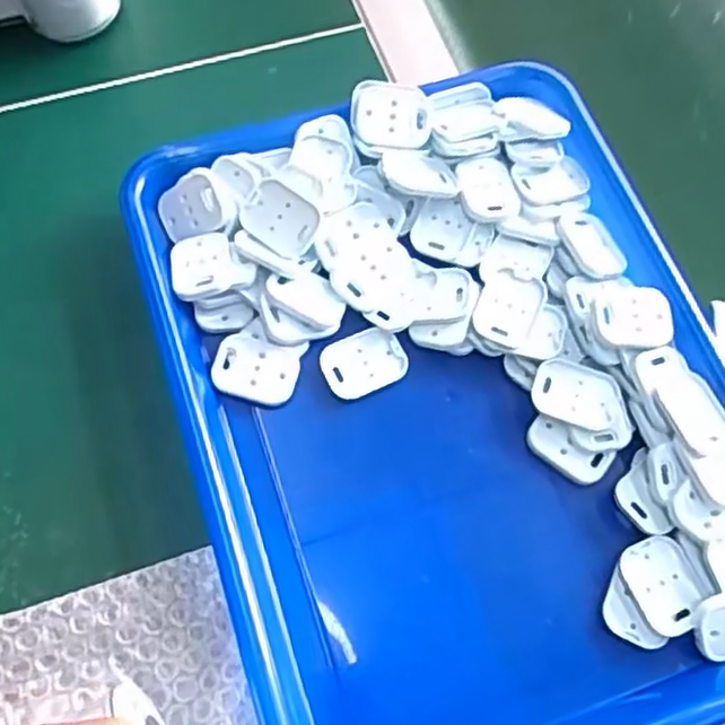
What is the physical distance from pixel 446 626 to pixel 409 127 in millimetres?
247

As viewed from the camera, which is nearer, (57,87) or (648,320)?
(648,320)

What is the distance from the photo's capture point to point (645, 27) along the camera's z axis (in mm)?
1603

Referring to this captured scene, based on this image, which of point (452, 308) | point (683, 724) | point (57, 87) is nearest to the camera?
point (683, 724)

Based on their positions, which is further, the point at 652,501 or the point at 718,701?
the point at 652,501

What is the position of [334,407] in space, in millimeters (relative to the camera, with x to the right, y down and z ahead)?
(-13, 22, 370)

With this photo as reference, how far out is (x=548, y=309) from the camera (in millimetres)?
377

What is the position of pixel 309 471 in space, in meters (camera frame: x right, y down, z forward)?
(-0.025, 0.051, 0.359)

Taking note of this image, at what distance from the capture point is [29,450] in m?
0.37

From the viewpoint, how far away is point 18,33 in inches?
17.52

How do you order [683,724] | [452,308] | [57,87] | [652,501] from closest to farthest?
[683,724] < [652,501] < [452,308] < [57,87]

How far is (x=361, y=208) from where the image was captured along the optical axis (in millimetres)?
387

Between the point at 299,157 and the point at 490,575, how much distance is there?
221 mm

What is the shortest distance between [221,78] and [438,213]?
0.16m

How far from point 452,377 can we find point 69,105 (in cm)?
27.1

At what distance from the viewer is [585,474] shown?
358 millimetres

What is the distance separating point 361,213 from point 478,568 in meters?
0.18

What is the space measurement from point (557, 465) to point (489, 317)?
77 millimetres

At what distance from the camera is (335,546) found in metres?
0.35

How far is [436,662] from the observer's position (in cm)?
32.9

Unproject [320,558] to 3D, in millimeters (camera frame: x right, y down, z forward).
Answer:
(-19, 88, 344)

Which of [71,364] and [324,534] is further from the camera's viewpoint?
[71,364]

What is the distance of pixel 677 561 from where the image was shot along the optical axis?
33.7 centimetres
